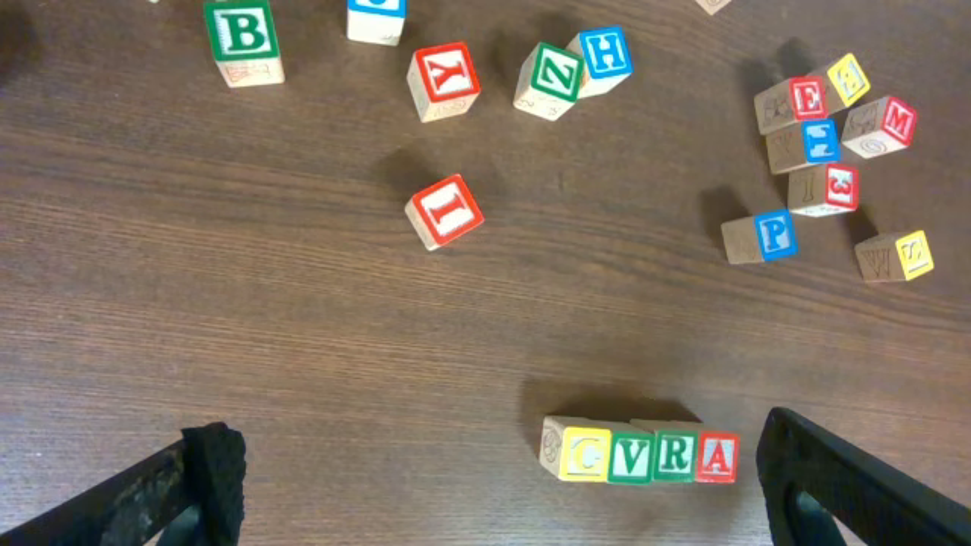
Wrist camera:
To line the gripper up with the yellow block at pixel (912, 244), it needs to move 31.7 cm to the right.
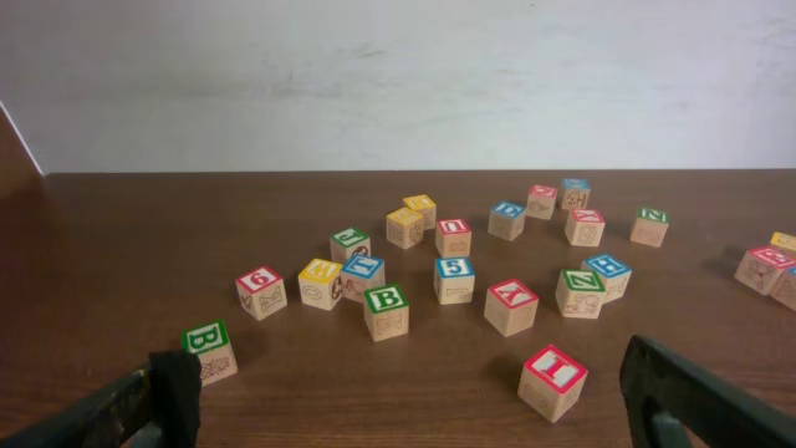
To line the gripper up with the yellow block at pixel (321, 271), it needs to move 6.7 cm to the left.
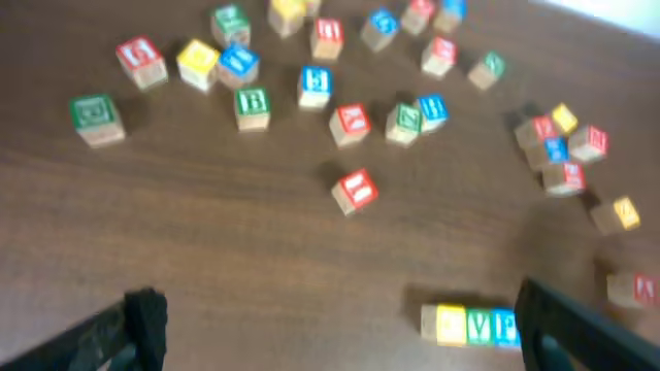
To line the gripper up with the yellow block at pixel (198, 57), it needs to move 12.8 cm to the left.
